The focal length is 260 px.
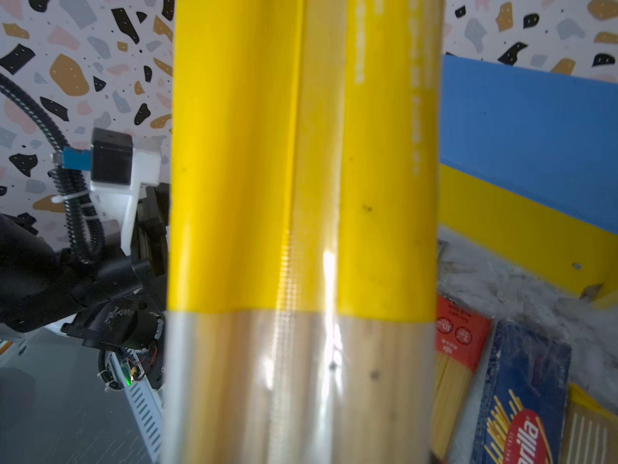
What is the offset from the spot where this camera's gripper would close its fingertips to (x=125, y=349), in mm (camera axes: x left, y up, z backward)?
(356, -166, -401)

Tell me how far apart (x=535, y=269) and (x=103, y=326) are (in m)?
0.64

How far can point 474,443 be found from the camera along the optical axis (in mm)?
301

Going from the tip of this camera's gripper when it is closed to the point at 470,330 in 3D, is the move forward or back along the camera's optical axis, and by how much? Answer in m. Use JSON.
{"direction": "forward", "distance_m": 0.257}

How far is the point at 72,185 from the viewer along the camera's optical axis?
0.627 ft

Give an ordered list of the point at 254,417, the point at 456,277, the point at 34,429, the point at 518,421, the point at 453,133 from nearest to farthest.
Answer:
1. the point at 254,417
2. the point at 518,421
3. the point at 453,133
4. the point at 456,277
5. the point at 34,429

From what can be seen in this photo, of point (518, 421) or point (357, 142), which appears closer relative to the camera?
point (357, 142)

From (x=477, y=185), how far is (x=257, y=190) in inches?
20.29

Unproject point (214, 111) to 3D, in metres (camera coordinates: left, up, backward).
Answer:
(0.025, 0.030, -0.068)

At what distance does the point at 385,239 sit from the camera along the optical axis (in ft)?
0.20

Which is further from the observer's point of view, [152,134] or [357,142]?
[152,134]

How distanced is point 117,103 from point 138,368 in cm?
52.6

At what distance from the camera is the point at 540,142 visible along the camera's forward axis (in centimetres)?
33.3

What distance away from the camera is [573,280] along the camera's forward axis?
0.37m

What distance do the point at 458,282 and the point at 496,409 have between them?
159 millimetres

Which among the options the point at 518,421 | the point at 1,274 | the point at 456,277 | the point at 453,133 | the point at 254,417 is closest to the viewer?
the point at 254,417

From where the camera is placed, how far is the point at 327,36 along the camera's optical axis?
0.07m

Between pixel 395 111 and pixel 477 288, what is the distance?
423mm

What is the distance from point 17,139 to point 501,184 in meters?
0.81

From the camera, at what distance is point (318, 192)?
2.58 inches

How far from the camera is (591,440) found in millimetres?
279

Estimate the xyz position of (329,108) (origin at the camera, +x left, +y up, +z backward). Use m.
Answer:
(-0.005, 0.030, -0.067)

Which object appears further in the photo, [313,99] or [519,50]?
[519,50]

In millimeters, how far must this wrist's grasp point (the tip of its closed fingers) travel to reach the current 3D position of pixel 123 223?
205

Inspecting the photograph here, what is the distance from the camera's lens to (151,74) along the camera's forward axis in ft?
1.92

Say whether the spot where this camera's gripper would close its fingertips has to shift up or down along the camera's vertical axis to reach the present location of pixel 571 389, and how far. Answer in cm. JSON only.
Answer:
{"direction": "down", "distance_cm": 11.6}

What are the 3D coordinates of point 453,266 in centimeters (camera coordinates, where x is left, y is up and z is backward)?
(-23.1, -5.2, -42.6)
